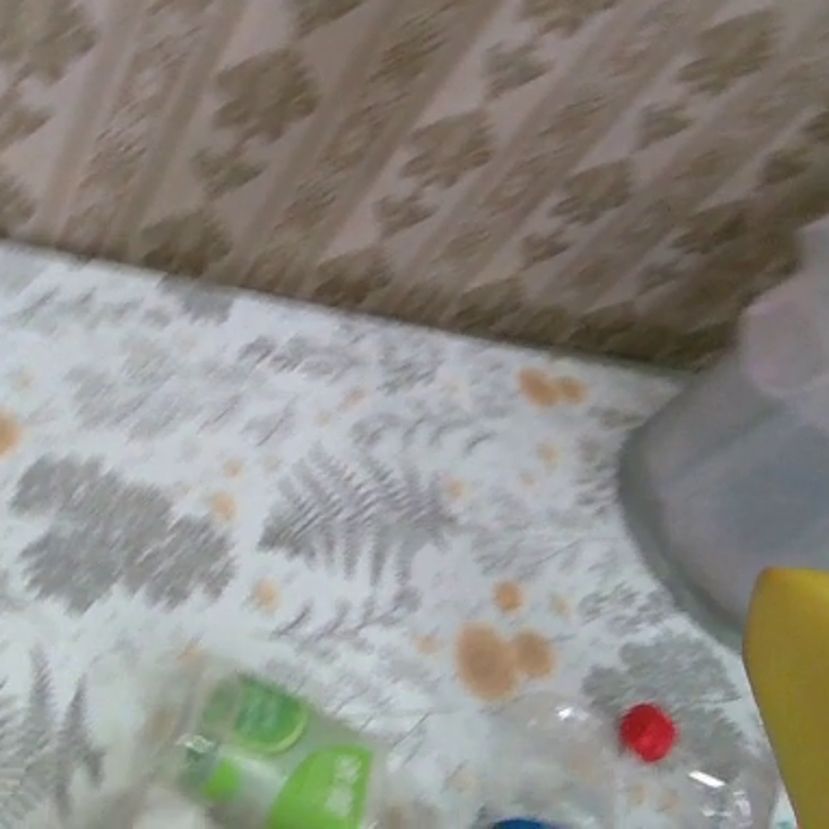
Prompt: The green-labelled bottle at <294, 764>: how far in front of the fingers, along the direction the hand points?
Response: around 183 millimetres

